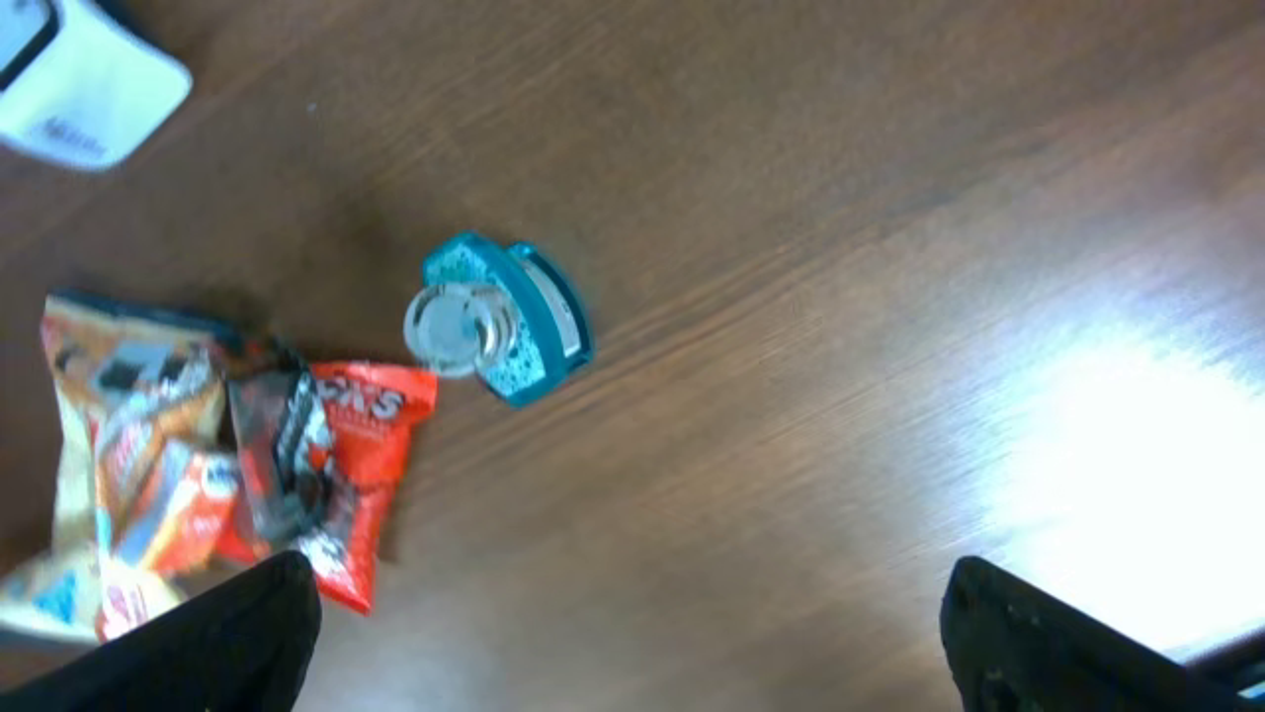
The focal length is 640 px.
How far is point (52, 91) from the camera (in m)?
0.336
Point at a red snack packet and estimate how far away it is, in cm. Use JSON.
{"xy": [376, 396], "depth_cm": 37.9}
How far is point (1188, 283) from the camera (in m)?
0.354
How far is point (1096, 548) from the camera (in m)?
0.374
